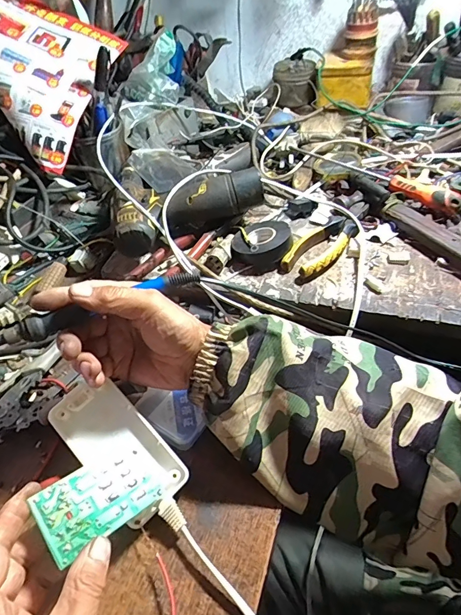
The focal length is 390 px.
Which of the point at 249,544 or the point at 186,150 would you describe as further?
the point at 186,150

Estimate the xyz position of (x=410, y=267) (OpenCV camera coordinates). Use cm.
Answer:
(21.2, -4.7, 46.4)

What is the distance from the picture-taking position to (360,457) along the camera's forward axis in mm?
307

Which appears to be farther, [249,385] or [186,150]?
[186,150]

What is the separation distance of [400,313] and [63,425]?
1.138ft

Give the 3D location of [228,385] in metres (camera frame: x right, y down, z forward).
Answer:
(-0.002, 0.061, 0.311)

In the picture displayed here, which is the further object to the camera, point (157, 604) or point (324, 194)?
point (324, 194)

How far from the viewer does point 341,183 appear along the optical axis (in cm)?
58.0

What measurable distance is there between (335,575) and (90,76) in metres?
0.804

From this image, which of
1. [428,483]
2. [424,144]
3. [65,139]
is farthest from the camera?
[424,144]

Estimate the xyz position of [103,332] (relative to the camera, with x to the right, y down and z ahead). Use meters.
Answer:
(-0.113, 0.022, 0.350)

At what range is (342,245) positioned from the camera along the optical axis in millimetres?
477

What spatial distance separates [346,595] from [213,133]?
727mm

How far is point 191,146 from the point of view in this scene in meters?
0.690

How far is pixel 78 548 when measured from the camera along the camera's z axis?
0.854 feet

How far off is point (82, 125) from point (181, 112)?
0.200 m

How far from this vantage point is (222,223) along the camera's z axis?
1.721ft

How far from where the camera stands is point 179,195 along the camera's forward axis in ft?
1.609

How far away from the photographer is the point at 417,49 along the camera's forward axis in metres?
0.764

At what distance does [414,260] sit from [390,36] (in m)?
0.677

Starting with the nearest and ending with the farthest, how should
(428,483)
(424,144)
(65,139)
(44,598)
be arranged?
(44,598)
(428,483)
(65,139)
(424,144)

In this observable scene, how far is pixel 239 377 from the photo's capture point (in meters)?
0.314

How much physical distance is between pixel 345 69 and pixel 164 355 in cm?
73.8
